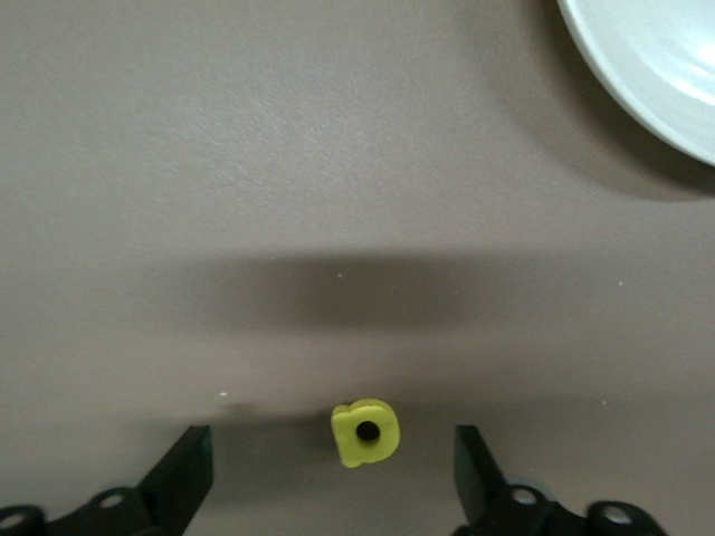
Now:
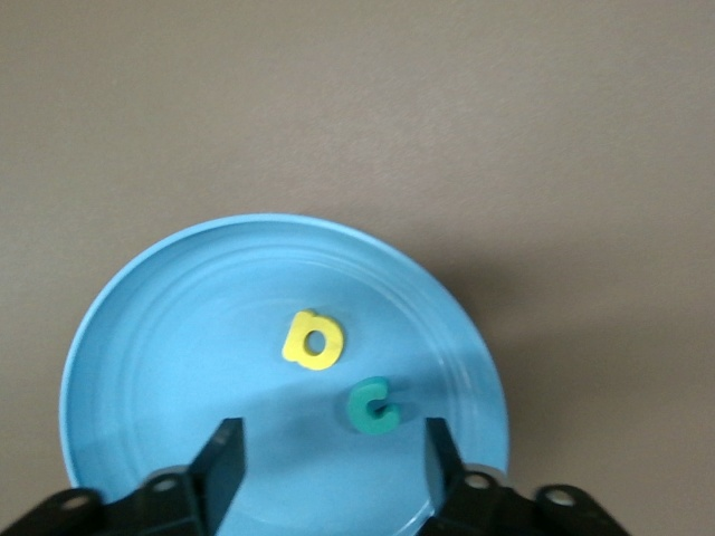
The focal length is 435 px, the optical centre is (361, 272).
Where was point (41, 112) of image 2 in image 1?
out of view
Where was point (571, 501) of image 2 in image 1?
on the gripper
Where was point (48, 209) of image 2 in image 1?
out of view
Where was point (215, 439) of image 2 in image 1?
on the gripper
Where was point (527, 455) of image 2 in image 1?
out of view
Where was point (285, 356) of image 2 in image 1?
out of view
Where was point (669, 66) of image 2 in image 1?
[24, 137]
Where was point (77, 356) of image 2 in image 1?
out of view
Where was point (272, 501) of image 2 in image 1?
out of view
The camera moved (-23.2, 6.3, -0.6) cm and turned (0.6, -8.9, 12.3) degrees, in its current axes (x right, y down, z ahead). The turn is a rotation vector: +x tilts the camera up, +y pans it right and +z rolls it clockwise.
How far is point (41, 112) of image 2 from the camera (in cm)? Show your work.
In image 1: out of view, so can't triangulate
Depth ≈ 19.9 cm
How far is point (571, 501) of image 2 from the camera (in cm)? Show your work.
In image 1: it moves with the camera, so can't triangulate
Depth ≈ 10.0 cm
